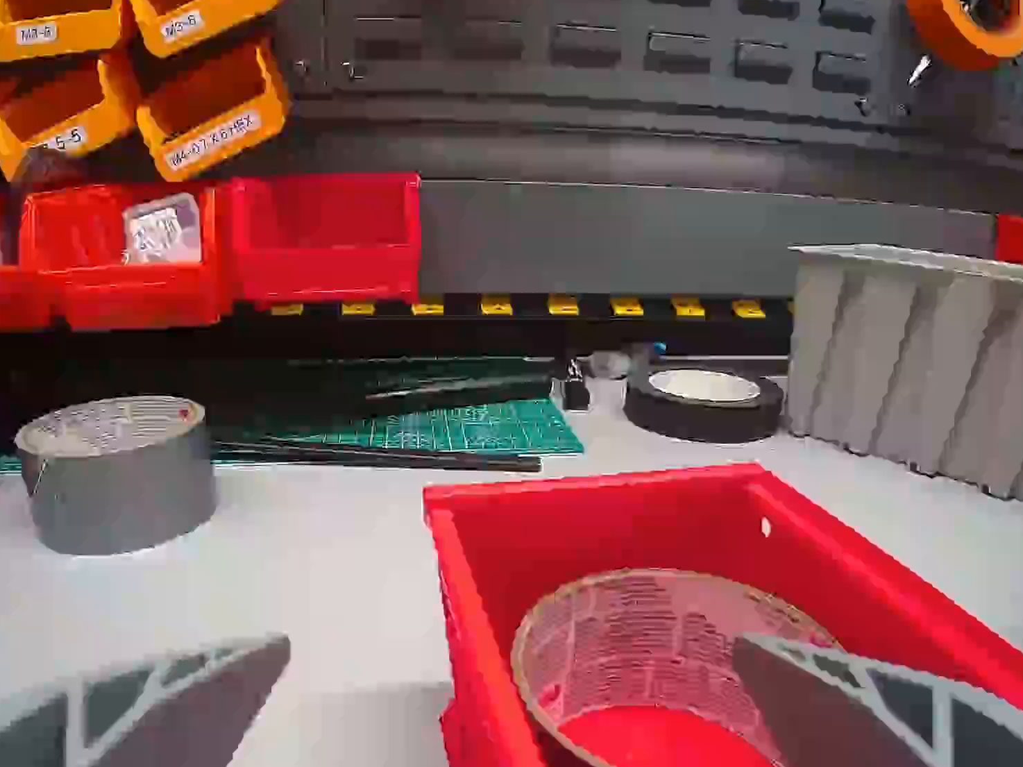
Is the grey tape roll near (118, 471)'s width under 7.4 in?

yep

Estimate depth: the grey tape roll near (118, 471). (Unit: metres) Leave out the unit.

0.28

